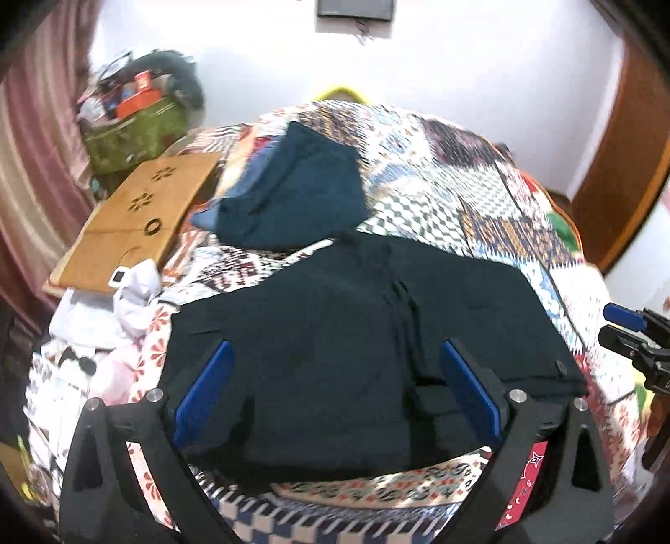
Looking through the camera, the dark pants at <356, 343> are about 20.0 cm away.
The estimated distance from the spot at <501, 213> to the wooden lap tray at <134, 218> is 83.4 cm.
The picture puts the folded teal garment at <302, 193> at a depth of 44.6 cm.
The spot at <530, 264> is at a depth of 36.5 cm.
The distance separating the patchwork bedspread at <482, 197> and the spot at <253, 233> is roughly 49.5 cm.
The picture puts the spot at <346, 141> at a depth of 62.6 cm.
